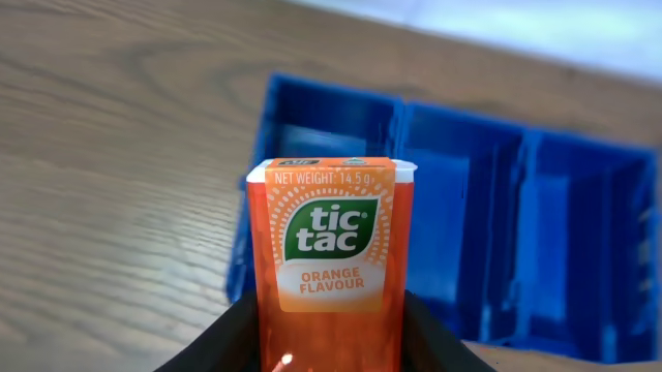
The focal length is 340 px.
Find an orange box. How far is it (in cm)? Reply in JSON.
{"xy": [329, 203], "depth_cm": 7.3}
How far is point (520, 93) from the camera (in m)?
0.345
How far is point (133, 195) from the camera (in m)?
0.289
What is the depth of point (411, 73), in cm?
33.7
